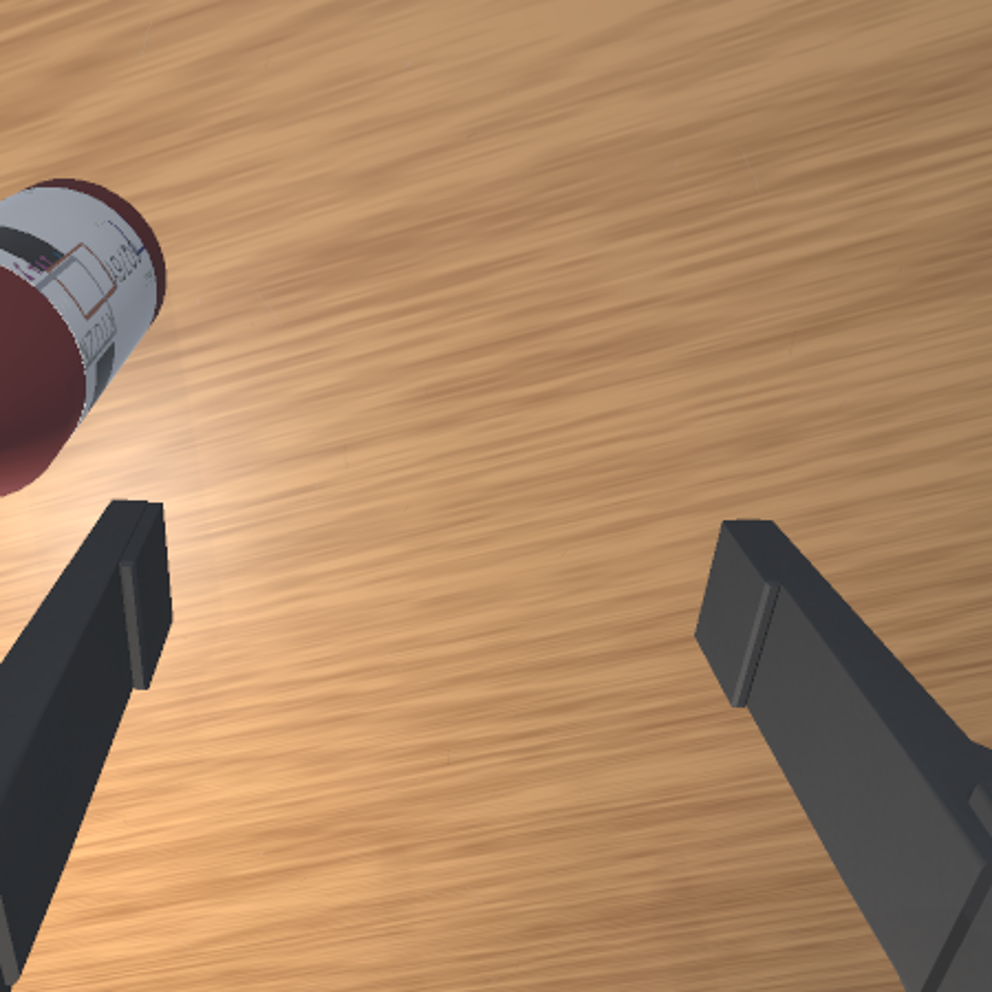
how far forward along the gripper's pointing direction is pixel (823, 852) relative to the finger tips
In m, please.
0.195

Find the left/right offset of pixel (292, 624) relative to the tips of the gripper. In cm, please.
left: 4.5

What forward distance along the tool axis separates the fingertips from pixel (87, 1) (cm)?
18.4

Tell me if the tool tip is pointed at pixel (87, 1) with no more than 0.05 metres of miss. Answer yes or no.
no

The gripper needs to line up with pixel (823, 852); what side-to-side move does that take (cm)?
right: 21.0

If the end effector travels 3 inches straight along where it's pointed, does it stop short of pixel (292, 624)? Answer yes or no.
yes

